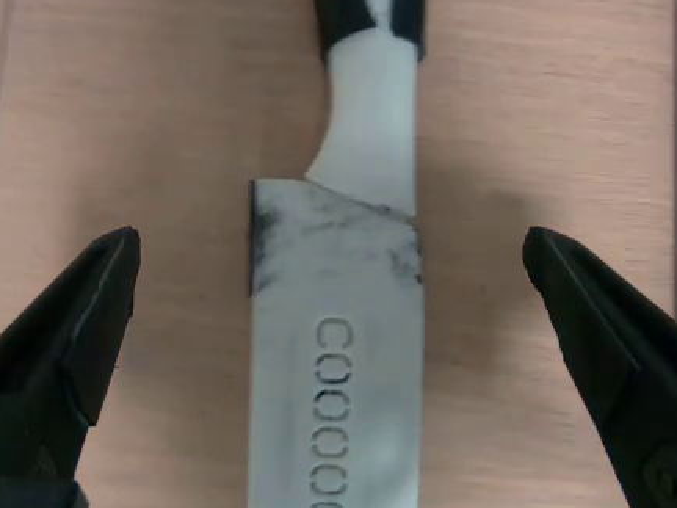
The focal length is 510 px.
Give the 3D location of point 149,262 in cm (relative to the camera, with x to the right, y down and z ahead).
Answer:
(-5.8, 0.3, 15.4)

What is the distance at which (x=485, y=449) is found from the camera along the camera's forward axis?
16.0cm

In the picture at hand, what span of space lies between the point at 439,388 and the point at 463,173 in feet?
0.218

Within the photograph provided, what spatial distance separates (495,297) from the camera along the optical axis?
162 millimetres

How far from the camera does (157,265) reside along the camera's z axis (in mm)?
154

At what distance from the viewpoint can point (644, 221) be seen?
0.167m

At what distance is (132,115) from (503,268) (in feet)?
0.405

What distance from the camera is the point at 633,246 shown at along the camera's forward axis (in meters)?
0.166

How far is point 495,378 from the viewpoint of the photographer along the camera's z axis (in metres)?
0.162

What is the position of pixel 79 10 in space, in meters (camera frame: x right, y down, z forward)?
(-0.080, -0.075, 0.152)

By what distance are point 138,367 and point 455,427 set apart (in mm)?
98

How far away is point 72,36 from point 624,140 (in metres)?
0.174

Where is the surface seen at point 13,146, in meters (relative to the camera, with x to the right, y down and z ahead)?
(-0.100, -0.033, 0.150)

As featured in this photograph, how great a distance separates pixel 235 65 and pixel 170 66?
2.0cm

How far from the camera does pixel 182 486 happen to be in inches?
5.93

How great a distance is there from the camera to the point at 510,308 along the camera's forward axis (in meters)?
0.163

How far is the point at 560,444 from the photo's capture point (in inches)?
6.41

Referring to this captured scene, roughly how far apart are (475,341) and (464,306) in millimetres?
11
